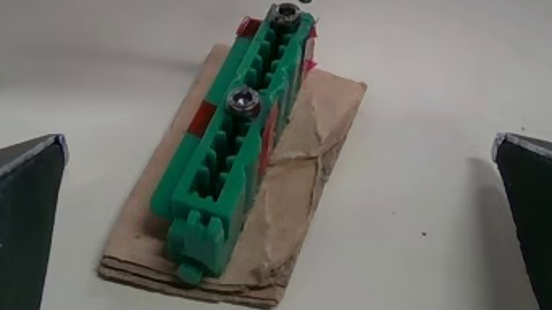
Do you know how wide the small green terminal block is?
0.013 metres

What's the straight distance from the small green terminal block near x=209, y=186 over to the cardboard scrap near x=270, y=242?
0.013 metres

